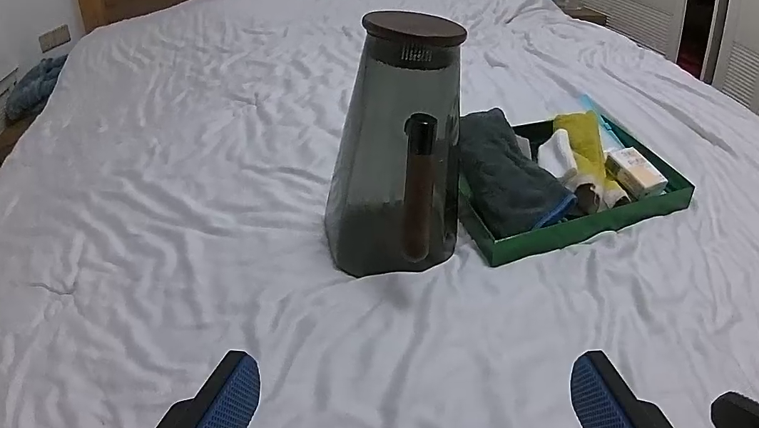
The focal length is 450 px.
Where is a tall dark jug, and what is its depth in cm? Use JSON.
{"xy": [398, 158], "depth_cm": 36.8}
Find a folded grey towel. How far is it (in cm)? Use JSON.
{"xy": [501, 172], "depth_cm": 46.4}
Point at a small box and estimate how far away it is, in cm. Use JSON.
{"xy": [637, 176], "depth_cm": 49.2}
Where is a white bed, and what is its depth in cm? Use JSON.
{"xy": [237, 215], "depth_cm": 50.3}
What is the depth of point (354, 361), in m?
0.353
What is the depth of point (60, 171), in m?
0.625
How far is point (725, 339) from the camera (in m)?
0.345
